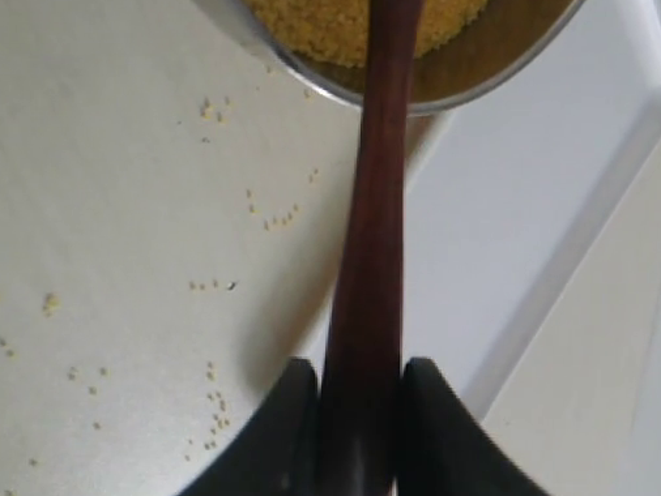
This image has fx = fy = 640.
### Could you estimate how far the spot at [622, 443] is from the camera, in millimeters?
713 millimeters

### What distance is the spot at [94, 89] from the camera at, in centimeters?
16.1 centimeters

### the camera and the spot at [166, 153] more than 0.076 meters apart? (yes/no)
Yes

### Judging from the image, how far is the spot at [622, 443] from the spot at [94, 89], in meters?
0.719 meters

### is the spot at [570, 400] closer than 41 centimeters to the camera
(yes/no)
No

